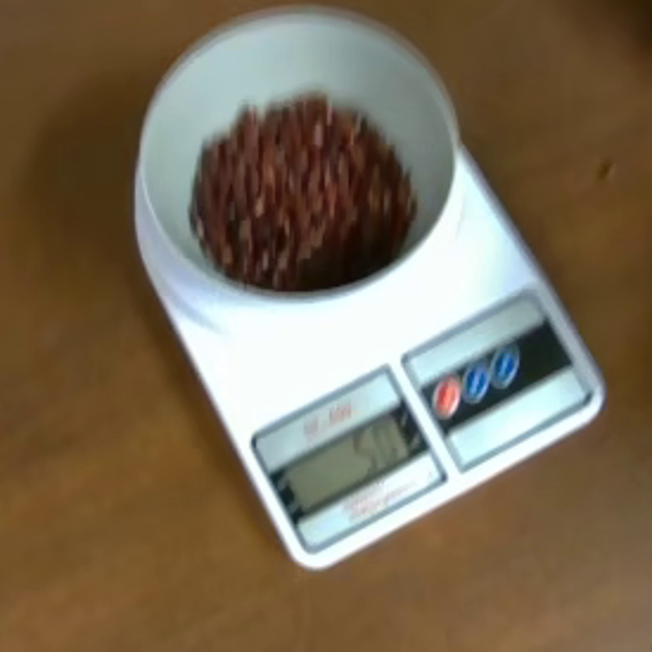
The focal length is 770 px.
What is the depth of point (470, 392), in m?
0.333
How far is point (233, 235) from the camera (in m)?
0.321
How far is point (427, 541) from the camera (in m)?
0.337
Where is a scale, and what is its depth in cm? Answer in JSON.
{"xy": [394, 382], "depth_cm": 33.3}
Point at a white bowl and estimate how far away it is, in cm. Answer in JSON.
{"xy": [283, 55], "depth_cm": 31.8}
